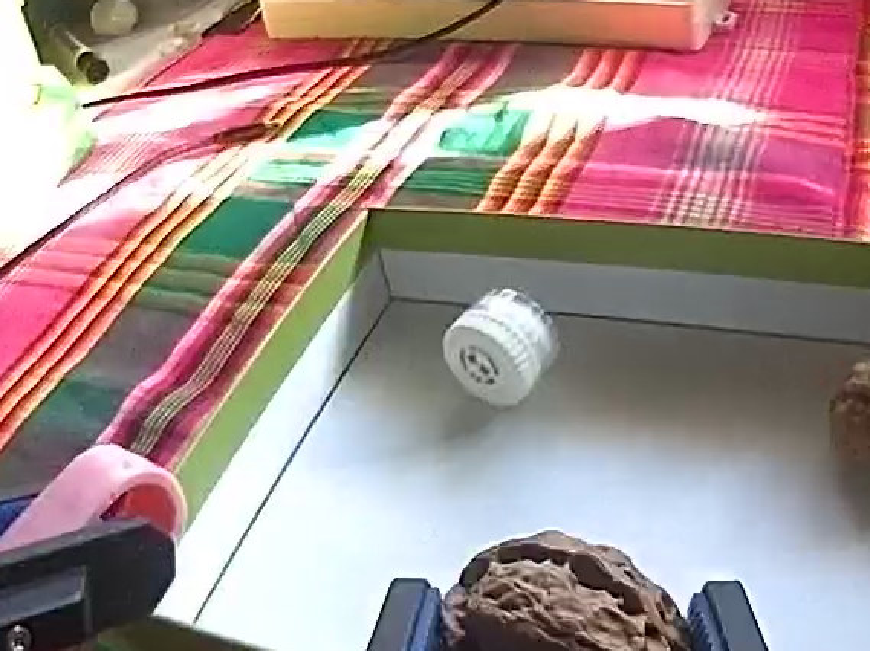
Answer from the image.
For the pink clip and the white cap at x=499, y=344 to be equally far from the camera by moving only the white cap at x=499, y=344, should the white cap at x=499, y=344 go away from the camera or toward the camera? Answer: toward the camera
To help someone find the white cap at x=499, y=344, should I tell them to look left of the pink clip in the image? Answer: no
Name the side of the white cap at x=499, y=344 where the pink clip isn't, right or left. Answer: right
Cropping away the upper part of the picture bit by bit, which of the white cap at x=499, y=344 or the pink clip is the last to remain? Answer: the pink clip
